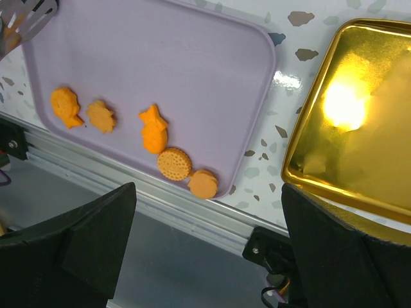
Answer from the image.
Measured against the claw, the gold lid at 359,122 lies right.
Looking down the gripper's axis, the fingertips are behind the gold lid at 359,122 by 99 mm.
